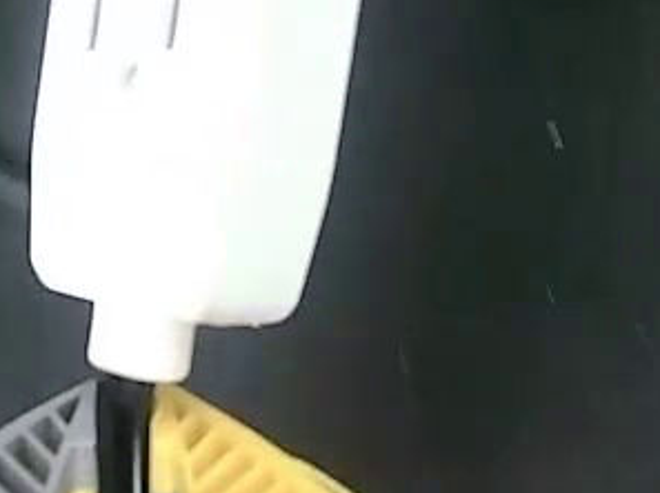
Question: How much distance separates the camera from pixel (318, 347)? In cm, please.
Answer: 22.9cm

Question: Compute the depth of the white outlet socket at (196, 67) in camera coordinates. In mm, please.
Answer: 110mm

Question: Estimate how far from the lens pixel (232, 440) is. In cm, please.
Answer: 11.6cm

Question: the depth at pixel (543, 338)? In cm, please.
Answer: 23.5cm

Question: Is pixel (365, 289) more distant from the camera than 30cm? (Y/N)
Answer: N

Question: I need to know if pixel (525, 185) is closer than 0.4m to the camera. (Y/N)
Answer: Y

